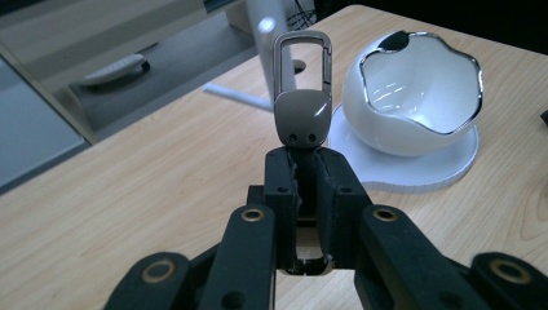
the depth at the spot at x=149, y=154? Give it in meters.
0.402 meters

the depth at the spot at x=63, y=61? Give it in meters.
1.161 meters

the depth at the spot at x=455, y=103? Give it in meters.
0.299 meters

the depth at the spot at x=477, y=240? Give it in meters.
0.254 meters

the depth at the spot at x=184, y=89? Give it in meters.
1.572 meters

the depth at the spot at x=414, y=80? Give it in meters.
0.331 meters

